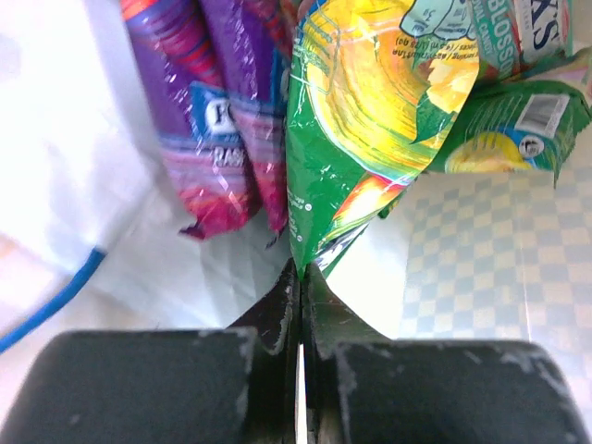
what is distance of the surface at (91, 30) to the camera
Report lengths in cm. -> ~12.8cm
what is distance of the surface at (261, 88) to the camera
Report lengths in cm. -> ~10.4cm
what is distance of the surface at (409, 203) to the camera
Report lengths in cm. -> ~30.4cm
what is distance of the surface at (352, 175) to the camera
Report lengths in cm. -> ~10.8cm
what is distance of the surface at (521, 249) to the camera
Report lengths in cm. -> ~20.0cm
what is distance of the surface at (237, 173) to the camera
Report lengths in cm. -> ~11.7cm
